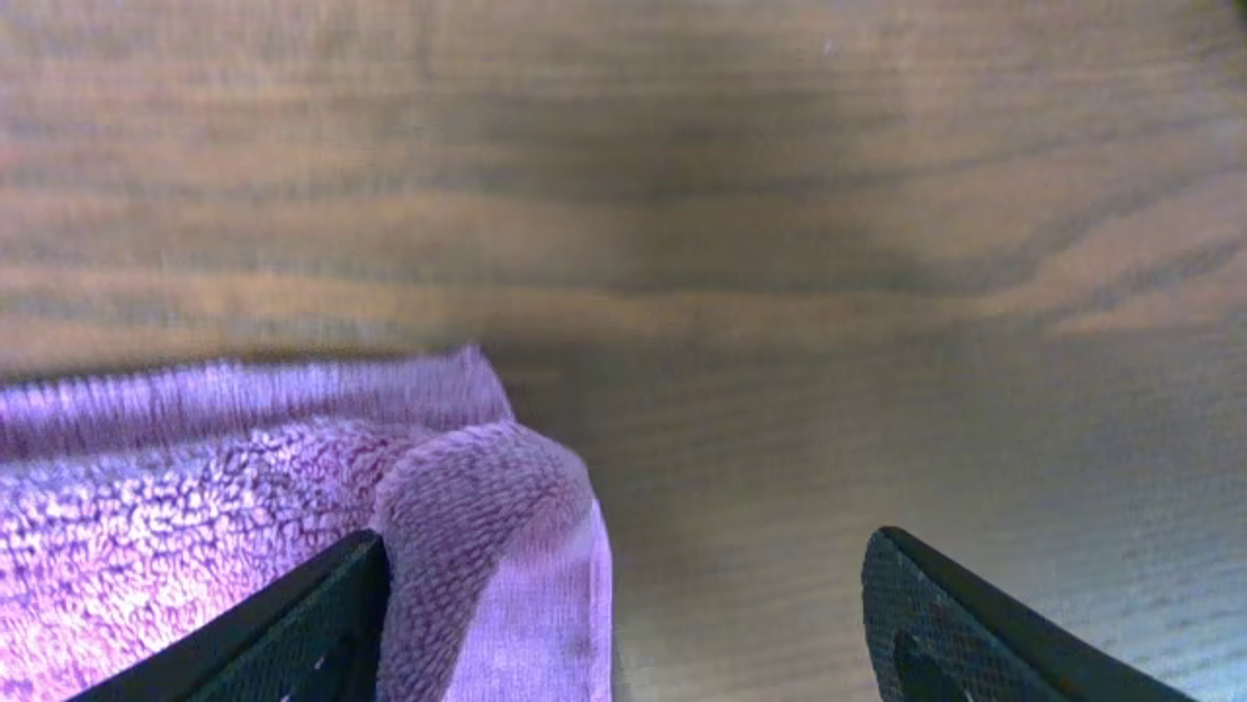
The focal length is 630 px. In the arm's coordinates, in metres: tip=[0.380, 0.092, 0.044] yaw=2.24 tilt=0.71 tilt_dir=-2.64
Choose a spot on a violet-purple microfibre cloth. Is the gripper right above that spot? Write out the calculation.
Violet-purple microfibre cloth: pixel (191, 476)
Going straight down, the gripper lands at: (588, 562)
Offset right in the image ~ -0.087 m
Offset up in the image ~ 0.018 m
Image right, in the arm's axes = (cos(yaw), sin(yaw)) = (cos(2.24), sin(2.24)) = (-0.620, 0.784)
Image up, in the arm's axes = (-sin(yaw), cos(yaw)) = (-0.784, -0.620)
Move = offset right * image right + offset up * image up = -0.087 * (-0.620, 0.784) + 0.018 * (-0.784, -0.620) = (0.040, -0.079) m
New position = tip + move = (0.380, 0.092) + (0.040, -0.079) = (0.420, 0.013) m
Length of the move = sqrt(0.040**2 + (-0.079)**2) = 0.089 m
Lined up (within 0.02 m)? 0.089 >= 0.02, so no
